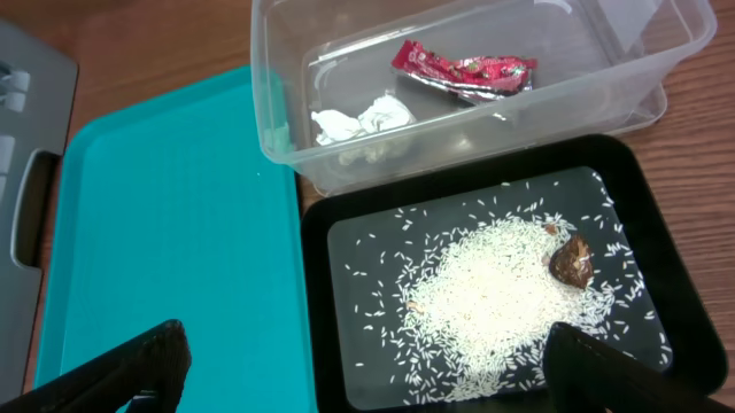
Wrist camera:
> Give your best guess for how wide the small brown food scrap @ <570, 265> is. Use a full sentence.
Width-wise, the small brown food scrap @ <570, 265> comes in at 2.9 centimeters.
> How distant is the shallow black rectangular tray @ <598, 153> from the small brown food scrap @ <570, 265>? Use a full sentence.
distance from the small brown food scrap @ <570, 265> to the shallow black rectangular tray @ <598, 153> is roughly 9.9 centimeters
